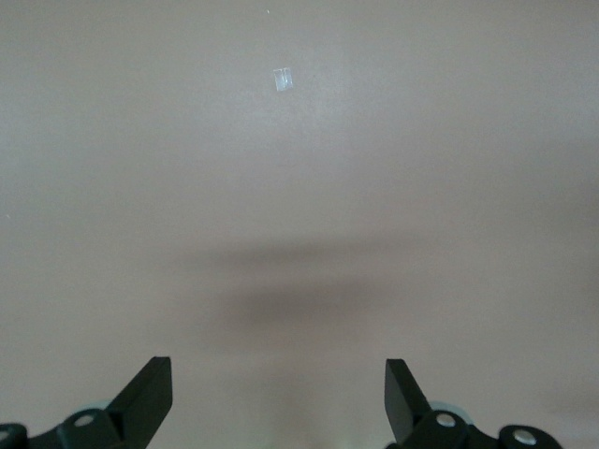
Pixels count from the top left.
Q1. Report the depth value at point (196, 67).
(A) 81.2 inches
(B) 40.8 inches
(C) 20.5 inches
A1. C

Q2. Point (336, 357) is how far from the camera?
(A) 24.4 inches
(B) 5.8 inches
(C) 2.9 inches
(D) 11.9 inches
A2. A

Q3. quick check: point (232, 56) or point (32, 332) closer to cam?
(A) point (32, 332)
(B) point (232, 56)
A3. B

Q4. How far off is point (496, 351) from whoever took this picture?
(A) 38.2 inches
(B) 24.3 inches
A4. B

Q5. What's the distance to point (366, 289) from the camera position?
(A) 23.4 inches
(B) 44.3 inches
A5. A

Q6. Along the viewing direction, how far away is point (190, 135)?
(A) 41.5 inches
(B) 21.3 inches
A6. B

